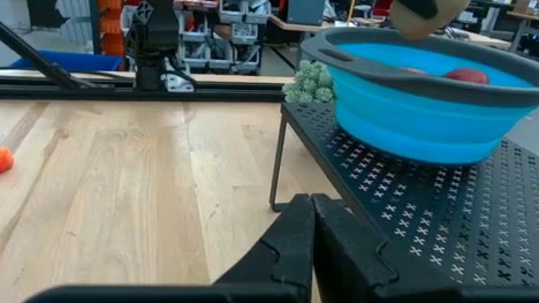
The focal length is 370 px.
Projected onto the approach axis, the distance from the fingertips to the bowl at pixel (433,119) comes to 15.2 centimeters.
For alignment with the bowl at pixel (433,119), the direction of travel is right.
